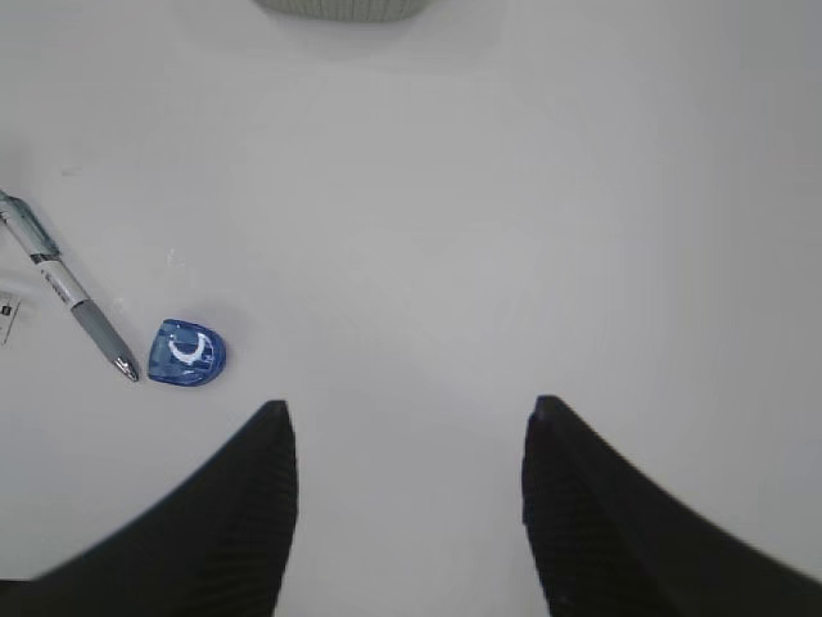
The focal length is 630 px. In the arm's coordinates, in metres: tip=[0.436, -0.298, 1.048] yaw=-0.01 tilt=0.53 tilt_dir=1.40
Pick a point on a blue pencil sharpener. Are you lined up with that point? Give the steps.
Blue pencil sharpener: pixel (186, 356)
Going straight down, the gripper lands at: (358, 365)
Error right in the image ≈ -0.098 m
Error up in the image ≈ 0.007 m
Image right, in the arm's axes = (cos(yaw), sin(yaw)) = (cos(-0.01), sin(-0.01)) = (1.000, -0.010)
Image up, in the arm's axes = (-sin(yaw), cos(yaw)) = (0.010, 1.000)
Move = error right * image right + error up * image up = -0.098 * (1.000, -0.010) + 0.007 * (0.010, 1.000) = (-0.098, 0.008) m
New position = tip + move = (0.436, -0.298) + (-0.098, 0.008) = (0.338, -0.290) m
Distance to move = sqrt((-0.098)^2 + 0.008^2) = 0.098 m
Lined up (within 0.02 m)? 0.098 >= 0.02, so no
